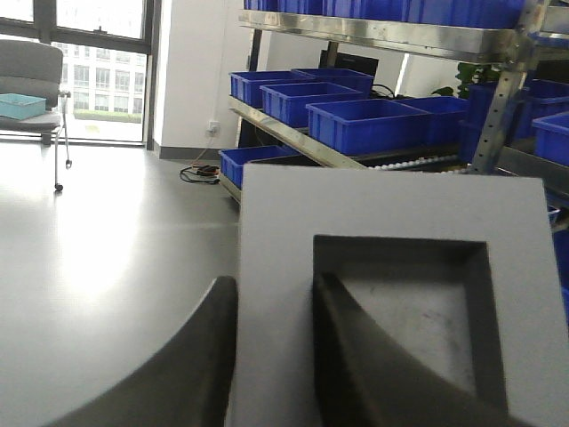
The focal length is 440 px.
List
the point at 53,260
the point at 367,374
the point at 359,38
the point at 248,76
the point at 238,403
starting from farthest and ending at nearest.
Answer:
the point at 248,76, the point at 53,260, the point at 359,38, the point at 238,403, the point at 367,374

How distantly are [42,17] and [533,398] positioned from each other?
12.978 ft

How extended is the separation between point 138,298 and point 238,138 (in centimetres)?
147.0

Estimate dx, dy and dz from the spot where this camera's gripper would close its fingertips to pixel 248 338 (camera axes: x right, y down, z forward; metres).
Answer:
(-0.007, 0.006, -0.008)

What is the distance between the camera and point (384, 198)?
126 mm

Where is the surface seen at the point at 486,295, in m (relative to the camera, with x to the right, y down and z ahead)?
(0.060, 0.028, 0.124)

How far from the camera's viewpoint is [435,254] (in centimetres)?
13.4

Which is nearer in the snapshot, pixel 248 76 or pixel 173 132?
pixel 248 76

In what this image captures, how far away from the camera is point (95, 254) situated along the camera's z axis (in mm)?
2185

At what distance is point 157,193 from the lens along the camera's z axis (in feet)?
9.91

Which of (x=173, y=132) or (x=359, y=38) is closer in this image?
(x=359, y=38)

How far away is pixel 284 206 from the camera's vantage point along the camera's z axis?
0.12m

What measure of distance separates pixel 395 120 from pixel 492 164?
20.89 inches

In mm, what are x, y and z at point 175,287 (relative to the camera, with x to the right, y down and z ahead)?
(-450, 420, 2024)

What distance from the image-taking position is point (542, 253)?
12.5cm

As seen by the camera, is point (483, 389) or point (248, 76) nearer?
point (483, 389)

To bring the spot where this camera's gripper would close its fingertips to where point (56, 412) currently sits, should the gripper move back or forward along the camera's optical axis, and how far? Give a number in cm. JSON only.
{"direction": "forward", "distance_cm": 121.2}

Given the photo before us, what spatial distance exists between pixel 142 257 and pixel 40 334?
665 mm

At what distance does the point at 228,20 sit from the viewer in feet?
11.59

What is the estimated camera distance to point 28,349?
1.55 meters

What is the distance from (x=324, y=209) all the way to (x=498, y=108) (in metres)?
1.41

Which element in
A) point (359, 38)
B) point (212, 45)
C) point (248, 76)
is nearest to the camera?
point (359, 38)

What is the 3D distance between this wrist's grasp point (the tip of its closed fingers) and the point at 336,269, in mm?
23

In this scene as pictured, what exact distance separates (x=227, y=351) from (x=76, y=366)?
1.66 meters

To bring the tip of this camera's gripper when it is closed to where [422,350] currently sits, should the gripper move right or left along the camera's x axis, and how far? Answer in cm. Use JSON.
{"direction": "right", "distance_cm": 4.3}

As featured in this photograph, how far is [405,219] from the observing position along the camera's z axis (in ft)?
0.41

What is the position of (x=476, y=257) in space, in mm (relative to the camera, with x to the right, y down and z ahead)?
(59, 18, 129)
